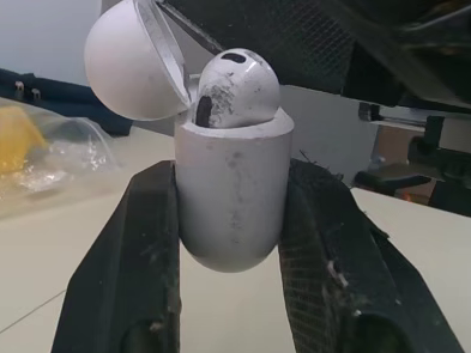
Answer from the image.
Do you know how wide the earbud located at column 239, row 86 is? Around 13 mm.
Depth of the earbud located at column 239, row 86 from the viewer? Around 76 mm.
